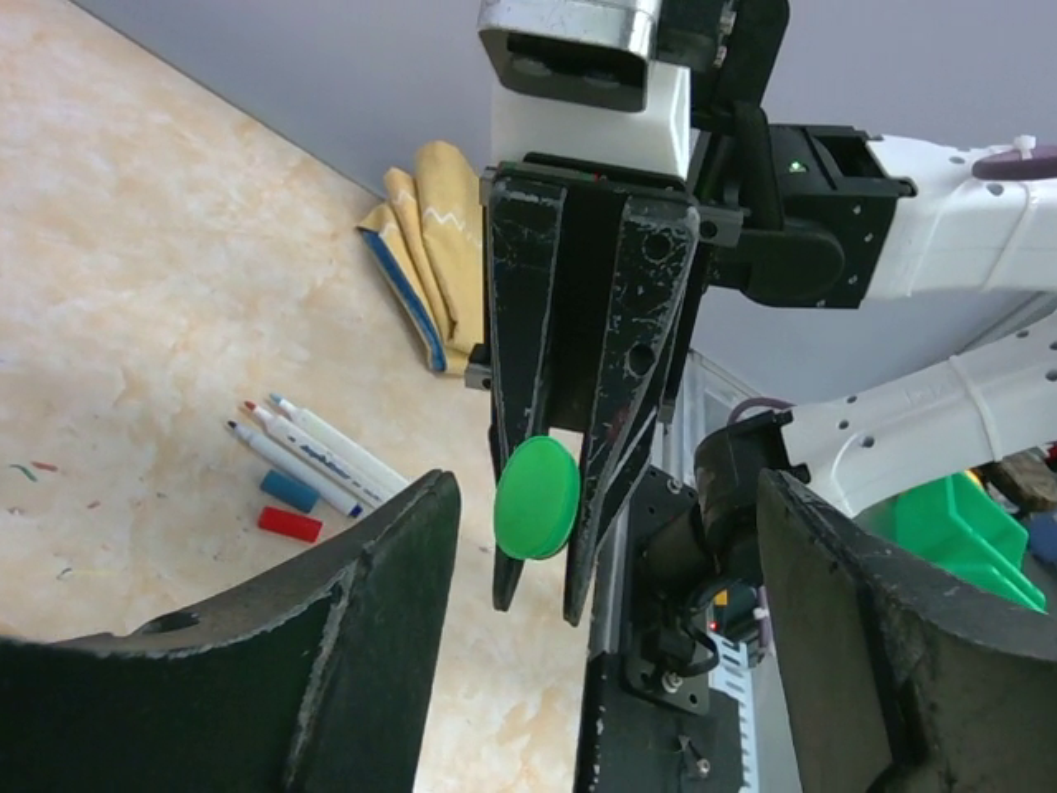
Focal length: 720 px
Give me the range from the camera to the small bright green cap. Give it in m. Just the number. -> 0.174
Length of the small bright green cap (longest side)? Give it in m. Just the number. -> 0.030
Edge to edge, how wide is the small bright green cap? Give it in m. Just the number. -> 0.020
